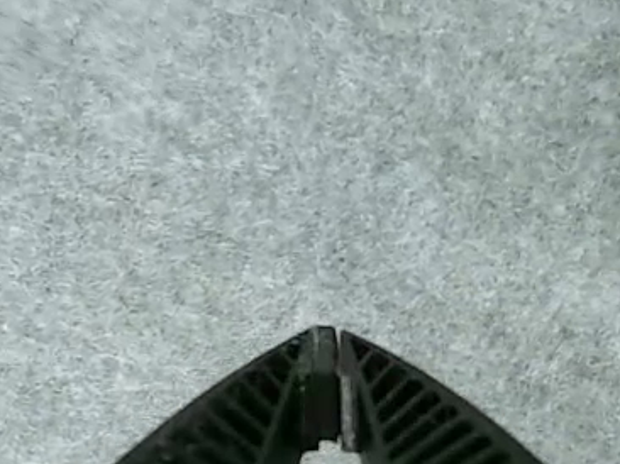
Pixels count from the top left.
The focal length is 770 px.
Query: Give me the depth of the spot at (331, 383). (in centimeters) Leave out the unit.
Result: 12
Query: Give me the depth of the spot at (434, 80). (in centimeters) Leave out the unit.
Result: 21
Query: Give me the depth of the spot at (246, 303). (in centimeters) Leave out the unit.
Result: 24
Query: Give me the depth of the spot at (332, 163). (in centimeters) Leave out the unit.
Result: 22
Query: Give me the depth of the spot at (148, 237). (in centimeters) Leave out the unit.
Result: 24
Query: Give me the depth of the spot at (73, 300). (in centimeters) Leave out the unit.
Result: 25
